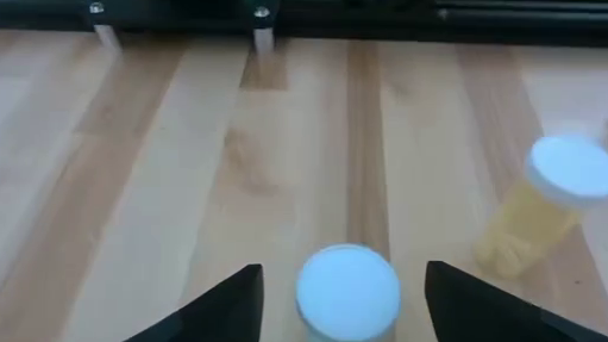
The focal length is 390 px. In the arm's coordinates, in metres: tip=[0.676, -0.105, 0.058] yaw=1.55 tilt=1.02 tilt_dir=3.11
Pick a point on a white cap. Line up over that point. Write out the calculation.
White cap: pixel (348, 296)
Going straight down, the gripper lands at: (342, 279)
Gap right in the picture: about 0.000 m
Gap up in the picture: about -0.009 m
Picture right, in the arm's axes = (cos(yaw), sin(yaw)) = (cos(1.55), sin(1.55)) = (0.021, 1.000)
Picture up, in the arm's axes = (-sin(yaw), cos(yaw)) = (-1.000, 0.021)
Move = gap right * picture right + gap up * picture up = 0.000 * (0.021, 1.000) + (-0.009) * (-1.000, 0.021) = (0.009, 0.000) m
Goal = tip + move = (0.676, -0.105) + (0.009, 0.000) = (0.685, -0.105) m
Length of the move = sqrt(0.009^2 + 0.000^2) = 0.009 m
Lined up to begin with (within 0.02 m)? 0.009 < 0.02, so yes
